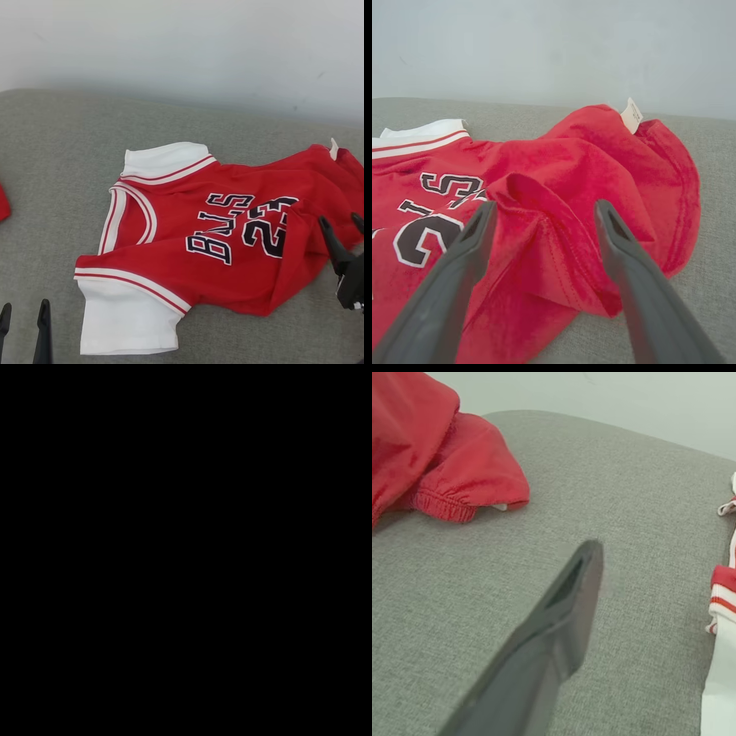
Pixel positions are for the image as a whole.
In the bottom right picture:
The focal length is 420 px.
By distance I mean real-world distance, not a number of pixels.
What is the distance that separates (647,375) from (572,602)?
1.876 feet

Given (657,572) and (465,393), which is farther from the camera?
(465,393)

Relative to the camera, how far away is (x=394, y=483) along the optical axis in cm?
28.1

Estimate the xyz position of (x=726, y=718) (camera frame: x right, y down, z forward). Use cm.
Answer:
(8.0, 8.0, 19.1)

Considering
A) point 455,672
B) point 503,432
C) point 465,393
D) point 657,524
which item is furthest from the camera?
point 465,393

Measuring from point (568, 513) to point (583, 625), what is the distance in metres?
0.225

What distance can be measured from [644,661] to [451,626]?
0.100 metres

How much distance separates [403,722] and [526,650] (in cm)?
14.6

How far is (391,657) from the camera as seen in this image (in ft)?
0.749

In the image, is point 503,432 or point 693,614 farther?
point 503,432

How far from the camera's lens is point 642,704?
0.662 ft

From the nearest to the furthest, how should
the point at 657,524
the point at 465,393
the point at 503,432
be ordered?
the point at 657,524
the point at 503,432
the point at 465,393

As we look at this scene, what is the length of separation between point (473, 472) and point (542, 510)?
53mm

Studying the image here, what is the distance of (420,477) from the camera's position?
0.970ft

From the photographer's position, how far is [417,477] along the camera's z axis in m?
0.292

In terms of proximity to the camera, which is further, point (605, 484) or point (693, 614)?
point (605, 484)

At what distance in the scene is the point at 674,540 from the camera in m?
0.288

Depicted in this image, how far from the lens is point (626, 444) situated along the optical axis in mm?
438

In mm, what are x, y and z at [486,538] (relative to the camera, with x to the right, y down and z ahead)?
(-42, -11, 291)

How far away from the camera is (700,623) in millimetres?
232

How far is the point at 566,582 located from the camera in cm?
9.4

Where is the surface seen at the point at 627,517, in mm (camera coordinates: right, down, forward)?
(53, -27, 309)

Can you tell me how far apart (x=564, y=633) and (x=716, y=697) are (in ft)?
0.479
